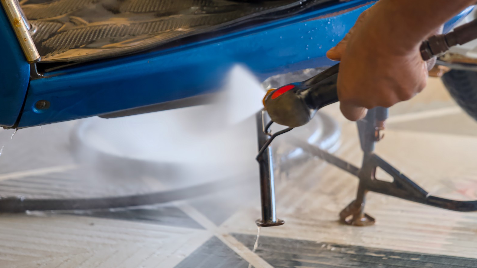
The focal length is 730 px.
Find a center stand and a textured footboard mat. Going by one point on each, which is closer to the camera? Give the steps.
Center stand: at (368, 177), depth ≈ 106.0 cm
Textured footboard mat: at (126, 14), depth ≈ 93.4 cm
Compare the depths: 93.4 < 106.0
Closer: textured footboard mat
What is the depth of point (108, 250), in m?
0.996
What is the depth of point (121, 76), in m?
0.822
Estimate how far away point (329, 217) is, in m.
1.085
